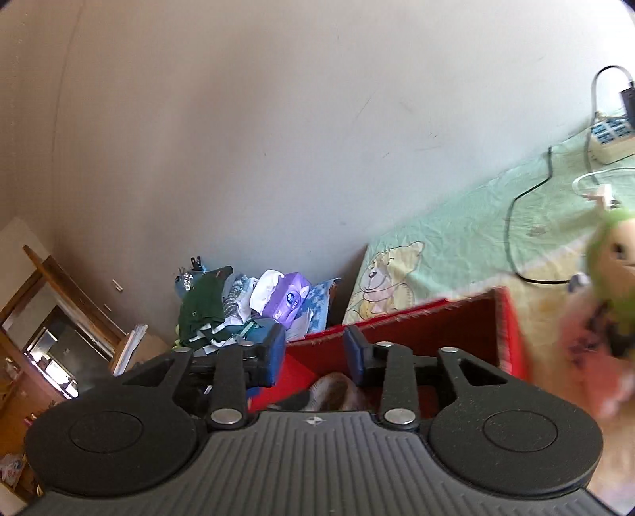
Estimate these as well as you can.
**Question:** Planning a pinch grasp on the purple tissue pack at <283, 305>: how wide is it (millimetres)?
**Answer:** 79 mm

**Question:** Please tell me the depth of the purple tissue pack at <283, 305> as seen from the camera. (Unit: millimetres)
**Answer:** 720 mm

